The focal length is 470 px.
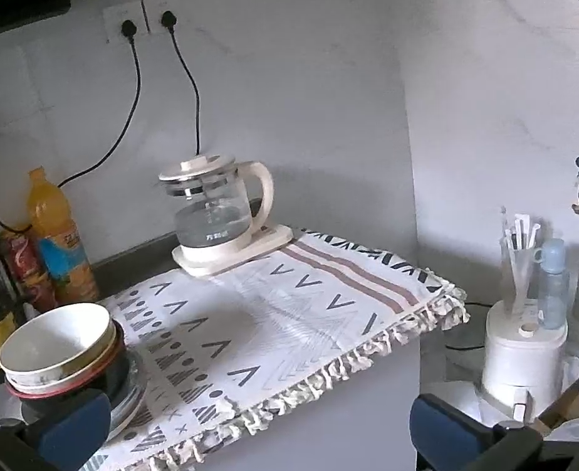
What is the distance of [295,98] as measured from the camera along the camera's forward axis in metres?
1.136

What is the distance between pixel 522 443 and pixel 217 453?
22.92 inches

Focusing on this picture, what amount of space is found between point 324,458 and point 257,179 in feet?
1.999

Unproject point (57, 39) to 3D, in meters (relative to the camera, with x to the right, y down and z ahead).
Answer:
(-0.441, -0.396, 0.776)

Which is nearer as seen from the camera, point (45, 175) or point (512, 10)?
point (45, 175)

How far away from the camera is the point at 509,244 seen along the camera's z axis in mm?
964

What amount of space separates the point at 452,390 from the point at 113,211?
2.900ft

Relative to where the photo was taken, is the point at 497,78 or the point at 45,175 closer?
the point at 45,175

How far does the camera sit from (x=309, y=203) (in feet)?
4.069

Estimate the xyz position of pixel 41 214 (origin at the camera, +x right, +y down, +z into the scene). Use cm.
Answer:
(-44.9, -4.6, 76.8)

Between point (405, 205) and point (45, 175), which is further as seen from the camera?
point (405, 205)

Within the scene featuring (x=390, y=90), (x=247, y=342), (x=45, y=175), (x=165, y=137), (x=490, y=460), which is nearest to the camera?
(x=490, y=460)

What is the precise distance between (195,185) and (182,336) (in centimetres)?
29.0

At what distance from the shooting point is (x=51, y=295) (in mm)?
820

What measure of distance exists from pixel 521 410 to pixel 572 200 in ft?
1.739

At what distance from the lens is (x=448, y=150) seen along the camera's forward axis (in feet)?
4.294

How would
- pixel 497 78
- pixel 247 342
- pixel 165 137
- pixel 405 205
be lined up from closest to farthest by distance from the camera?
pixel 247 342 < pixel 165 137 < pixel 497 78 < pixel 405 205

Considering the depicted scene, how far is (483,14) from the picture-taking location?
1038mm

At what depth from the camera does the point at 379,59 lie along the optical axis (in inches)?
50.09

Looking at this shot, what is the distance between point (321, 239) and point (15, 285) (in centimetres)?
62.1

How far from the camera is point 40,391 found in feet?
1.467

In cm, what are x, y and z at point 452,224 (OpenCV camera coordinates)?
(50.8, -4.0, 139.6)

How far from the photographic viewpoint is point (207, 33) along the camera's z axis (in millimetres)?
960
